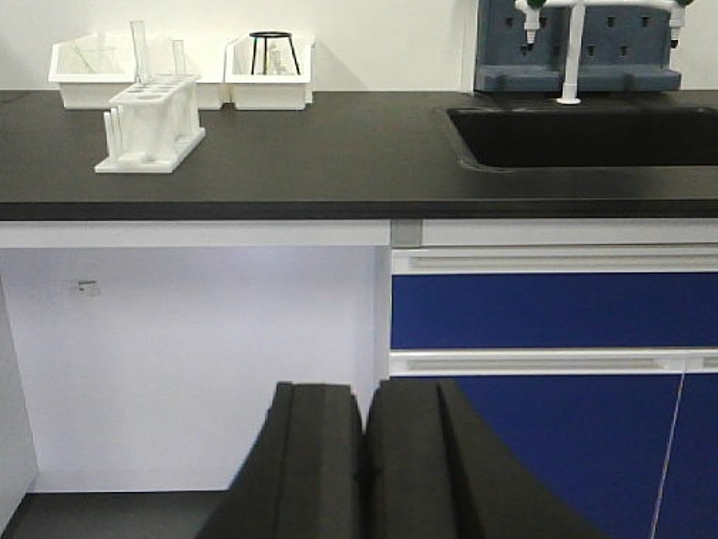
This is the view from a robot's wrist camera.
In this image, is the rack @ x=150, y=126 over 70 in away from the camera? No
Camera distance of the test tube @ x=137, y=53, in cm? Approx. 97.8 cm
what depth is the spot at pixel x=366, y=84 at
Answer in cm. Approx. 151.4 cm
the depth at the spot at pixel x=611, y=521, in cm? Approx. 103.7 cm
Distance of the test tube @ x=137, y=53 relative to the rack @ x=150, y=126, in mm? Approx. 123 mm
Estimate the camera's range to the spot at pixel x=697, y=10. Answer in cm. Approx. 147.7 cm
